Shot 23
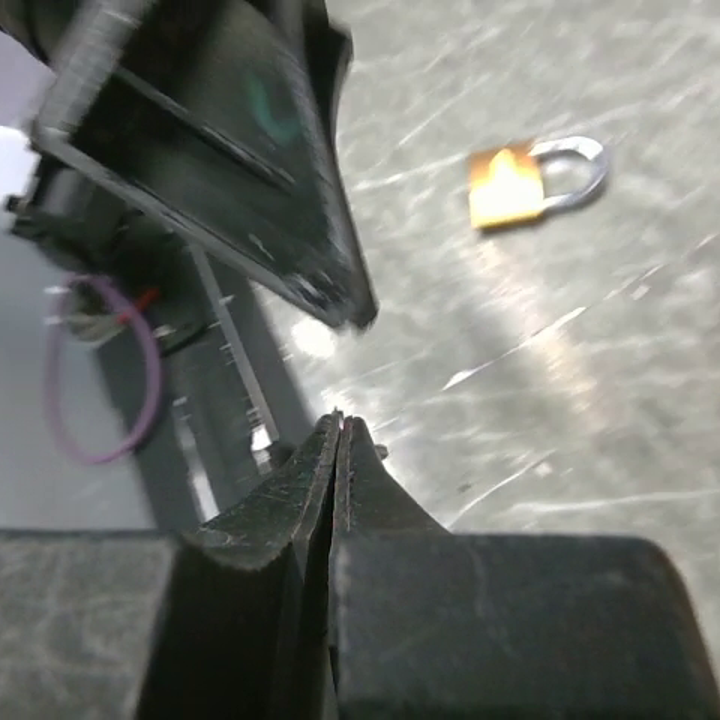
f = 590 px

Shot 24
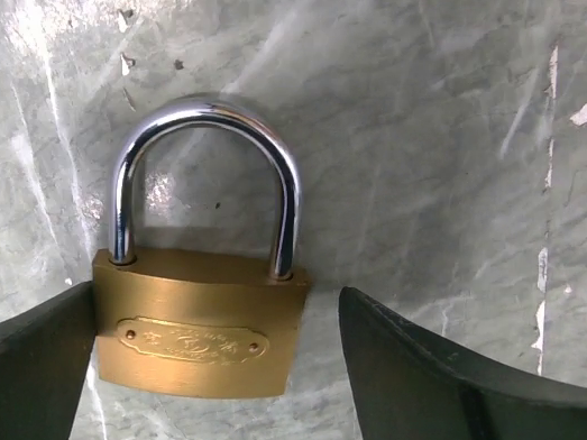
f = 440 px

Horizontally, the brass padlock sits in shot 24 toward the left.
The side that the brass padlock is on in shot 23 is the right.
